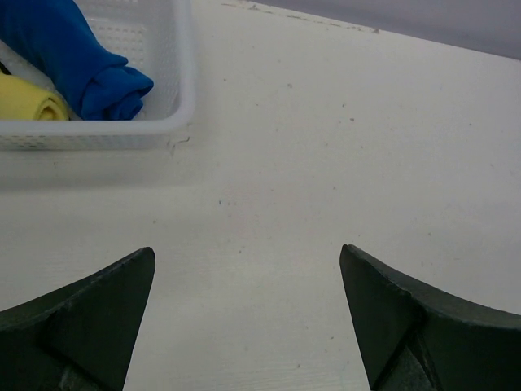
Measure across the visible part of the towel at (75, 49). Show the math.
Physical size ≈ 6.4 cm
Edge pixels: (49, 77), (92, 32)
Size in pixels = sqrt((92 - 49)^2 + (77 - 32)^2) = 62 px
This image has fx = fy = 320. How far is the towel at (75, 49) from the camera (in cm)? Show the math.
Depth = focal length * physical size / size in pixels = 320 * 6.4 / 62 = 33.0 cm
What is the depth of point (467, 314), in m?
0.072
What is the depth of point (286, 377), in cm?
33.5
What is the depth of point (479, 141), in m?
0.556
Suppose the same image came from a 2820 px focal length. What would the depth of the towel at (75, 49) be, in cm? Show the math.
Depth = focal length * physical size / size in pixels = 2820 * 6.4 / 62 = 291.1 cm
